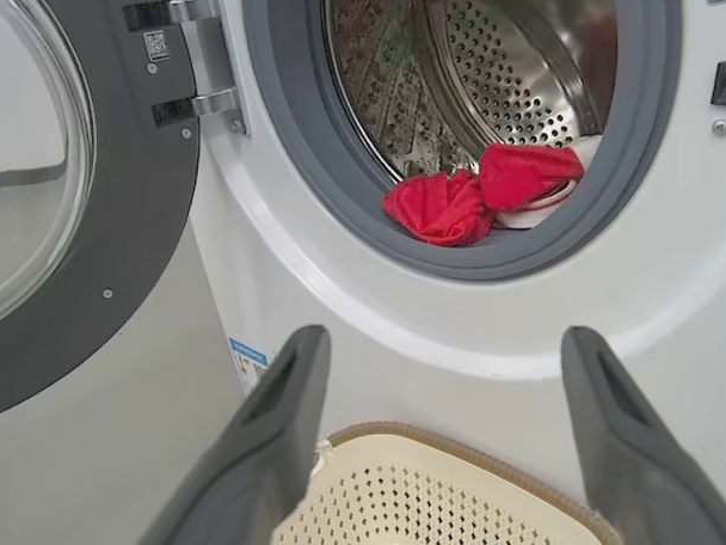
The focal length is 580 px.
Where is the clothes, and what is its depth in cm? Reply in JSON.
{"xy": [487, 188], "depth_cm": 47.9}
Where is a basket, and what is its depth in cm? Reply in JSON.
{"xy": [469, 460], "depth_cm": 49.8}
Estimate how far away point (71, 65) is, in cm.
40.3
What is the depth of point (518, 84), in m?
0.693
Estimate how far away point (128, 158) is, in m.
0.451
